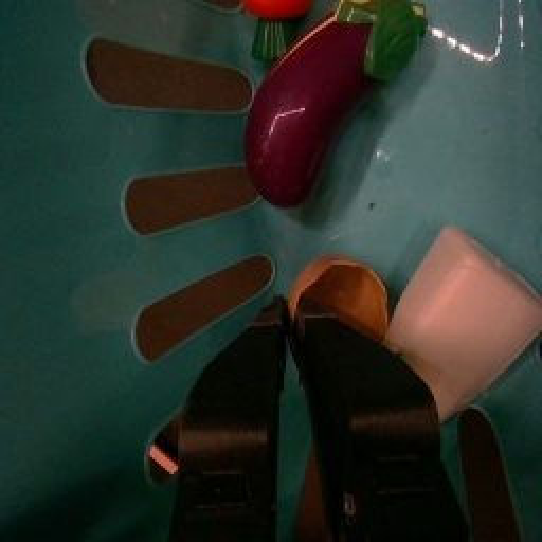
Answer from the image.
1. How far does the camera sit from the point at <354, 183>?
15.0 centimeters
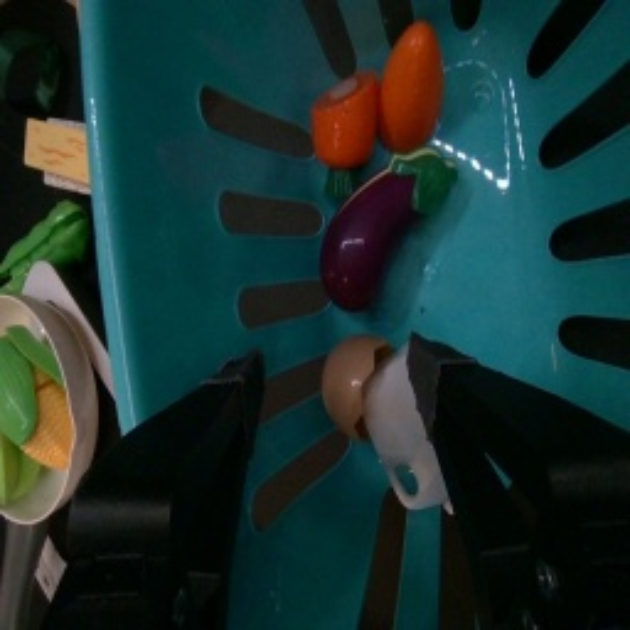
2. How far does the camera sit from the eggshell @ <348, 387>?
19.0 centimeters
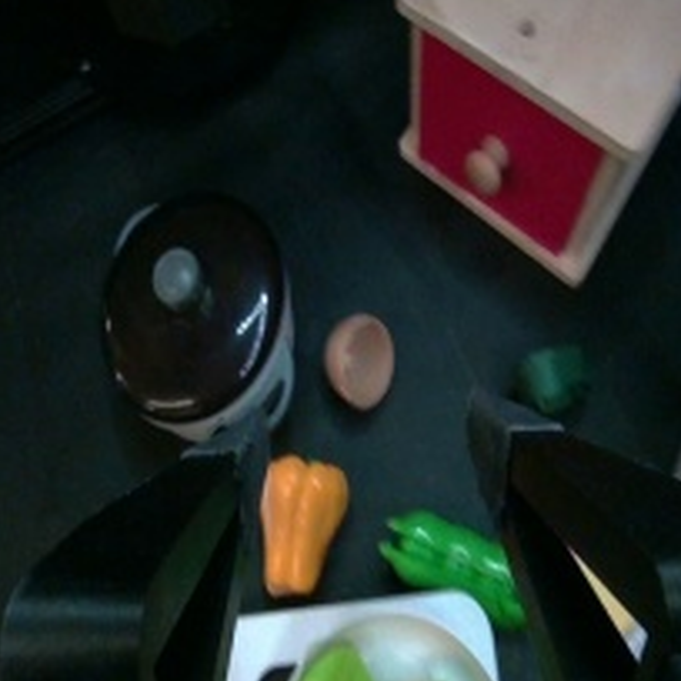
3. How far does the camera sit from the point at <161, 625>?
7.7 centimeters
